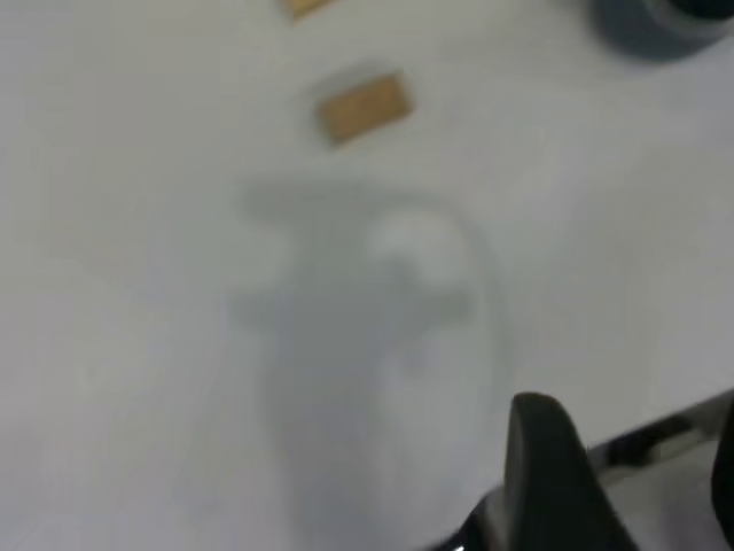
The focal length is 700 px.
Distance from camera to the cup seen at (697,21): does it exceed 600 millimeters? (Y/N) N
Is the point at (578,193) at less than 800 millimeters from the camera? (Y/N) Y
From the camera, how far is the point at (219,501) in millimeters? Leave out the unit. 527
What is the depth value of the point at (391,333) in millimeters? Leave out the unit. 514
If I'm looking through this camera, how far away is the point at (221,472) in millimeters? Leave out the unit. 525
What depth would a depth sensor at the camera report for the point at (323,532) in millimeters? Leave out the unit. 531
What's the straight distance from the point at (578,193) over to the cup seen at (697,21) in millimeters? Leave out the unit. 130
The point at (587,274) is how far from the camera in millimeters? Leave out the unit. 510
